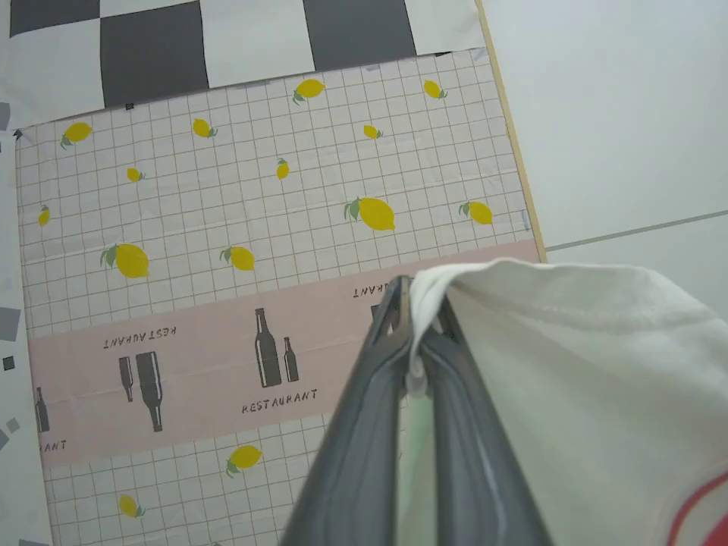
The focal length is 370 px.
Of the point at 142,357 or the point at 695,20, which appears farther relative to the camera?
the point at 695,20

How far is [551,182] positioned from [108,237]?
116.6 centimetres

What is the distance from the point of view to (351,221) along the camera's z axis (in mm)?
915

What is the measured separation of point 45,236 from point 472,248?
1051 mm

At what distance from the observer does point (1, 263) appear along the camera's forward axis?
3.113ft

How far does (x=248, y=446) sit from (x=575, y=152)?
1.15 m

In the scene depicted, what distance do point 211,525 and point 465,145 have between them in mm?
1091

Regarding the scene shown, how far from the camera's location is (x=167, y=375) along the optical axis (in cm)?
90.5

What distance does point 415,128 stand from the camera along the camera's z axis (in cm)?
93.1

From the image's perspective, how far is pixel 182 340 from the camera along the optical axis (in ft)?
2.98

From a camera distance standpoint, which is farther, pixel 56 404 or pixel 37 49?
pixel 37 49

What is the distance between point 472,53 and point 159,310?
1.03m

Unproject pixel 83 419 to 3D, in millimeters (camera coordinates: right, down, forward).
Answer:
(-652, 342, 909)

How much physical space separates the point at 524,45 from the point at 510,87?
148 mm

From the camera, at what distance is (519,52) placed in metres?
1.01

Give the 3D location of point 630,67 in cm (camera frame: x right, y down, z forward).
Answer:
(80.6, -62.4, 100.9)

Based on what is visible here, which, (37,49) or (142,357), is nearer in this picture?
(142,357)

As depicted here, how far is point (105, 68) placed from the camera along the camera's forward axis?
985 millimetres

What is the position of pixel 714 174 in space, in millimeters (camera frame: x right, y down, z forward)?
(1053, -295, 981)

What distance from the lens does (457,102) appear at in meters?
0.93

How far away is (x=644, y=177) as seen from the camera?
989mm
